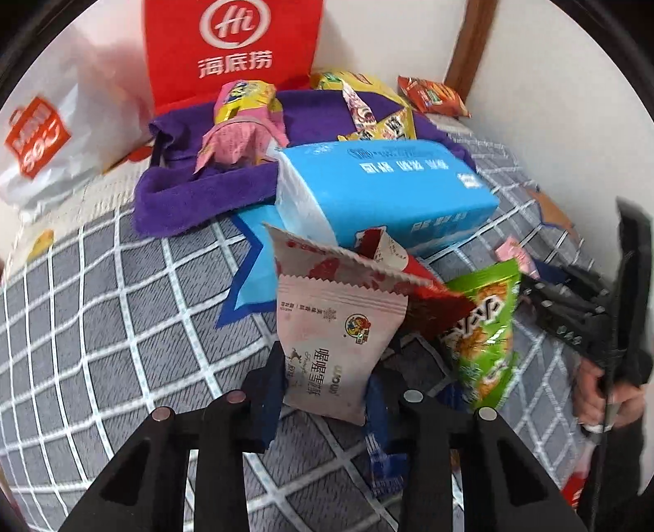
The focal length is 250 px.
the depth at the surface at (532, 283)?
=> It's about 153mm away.
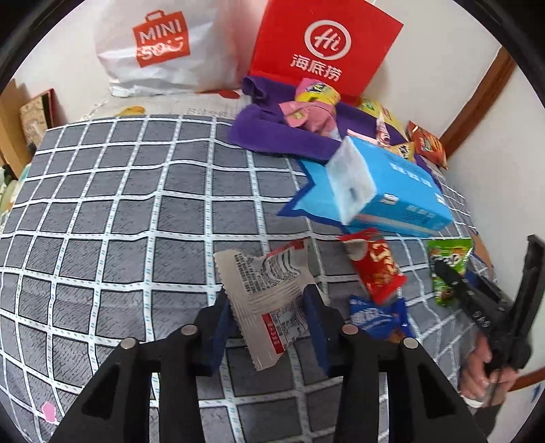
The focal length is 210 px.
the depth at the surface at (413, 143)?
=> It's about 241mm away.
